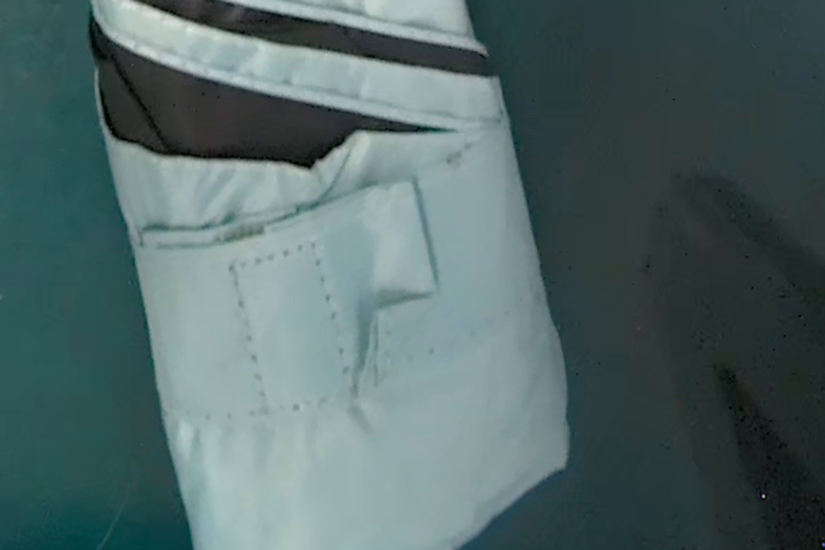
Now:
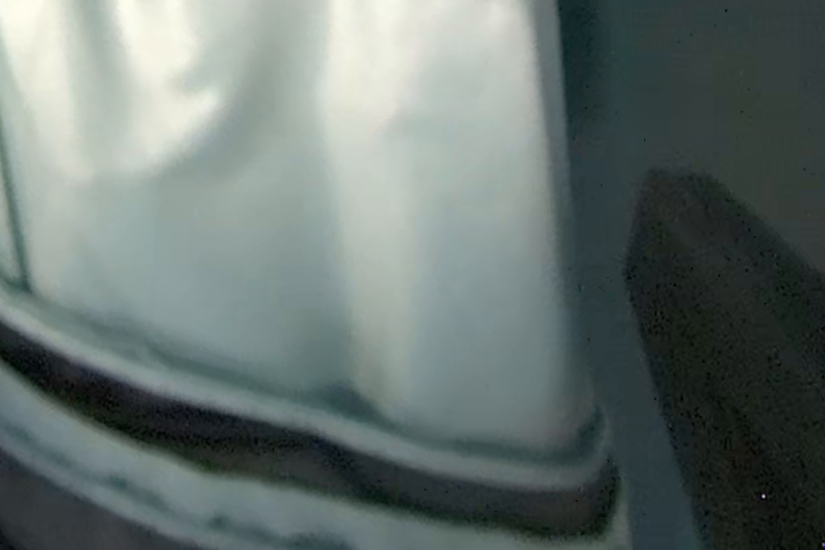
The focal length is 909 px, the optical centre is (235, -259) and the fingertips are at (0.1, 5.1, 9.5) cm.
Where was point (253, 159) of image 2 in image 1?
out of view
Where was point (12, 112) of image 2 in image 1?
out of view
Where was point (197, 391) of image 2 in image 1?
[267, 4]
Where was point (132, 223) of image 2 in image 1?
out of view
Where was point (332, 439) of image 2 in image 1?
[342, 23]
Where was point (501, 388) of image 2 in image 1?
out of view
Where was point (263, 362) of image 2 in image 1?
out of view
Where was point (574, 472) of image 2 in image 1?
[471, 43]
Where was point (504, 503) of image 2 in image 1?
[437, 56]
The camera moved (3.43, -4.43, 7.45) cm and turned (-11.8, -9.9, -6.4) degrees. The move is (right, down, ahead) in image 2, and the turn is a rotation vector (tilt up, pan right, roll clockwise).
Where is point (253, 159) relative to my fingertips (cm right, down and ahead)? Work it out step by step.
Match in image 1: out of view, so can't triangulate
Depth ≈ 7.6 cm
Right of the camera ≈ 0.1 cm
Down from the camera ≈ 3.3 cm
Offset = (right, down, depth) - fingertips = (0.1, 3.3, 7.6) - (0.1, 5.1, 9.5) = (0.0, -1.8, -1.9) cm
Between the fingers? no
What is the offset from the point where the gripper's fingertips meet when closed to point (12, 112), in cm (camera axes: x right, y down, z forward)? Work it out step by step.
Match in image 1: out of view, so can't triangulate
Depth ≈ 7.7 cm
Right of the camera ≈ -1.9 cm
Down from the camera ≈ 3.0 cm
Offset = (right, down, depth) - fingertips = (-1.9, 3.0, 7.7) - (0.1, 5.1, 9.5) = (-2.0, -2.1, -1.8) cm
Between the fingers? no
